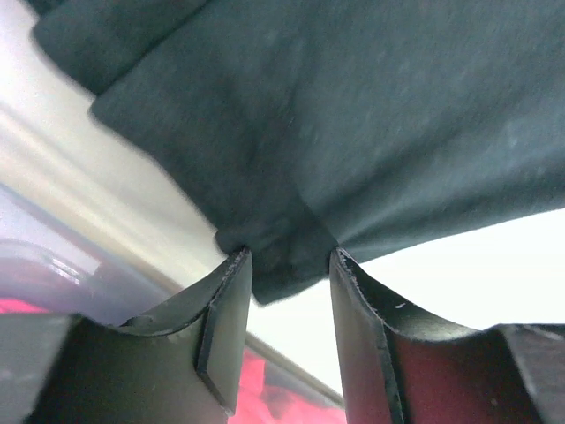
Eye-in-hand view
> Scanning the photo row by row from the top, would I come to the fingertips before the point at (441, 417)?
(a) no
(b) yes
(b) yes
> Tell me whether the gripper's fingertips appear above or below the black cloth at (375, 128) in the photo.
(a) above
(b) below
(b) below
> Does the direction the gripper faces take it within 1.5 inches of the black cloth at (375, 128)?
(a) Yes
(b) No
(b) No
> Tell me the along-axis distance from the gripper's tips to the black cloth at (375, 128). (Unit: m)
0.006 meters.
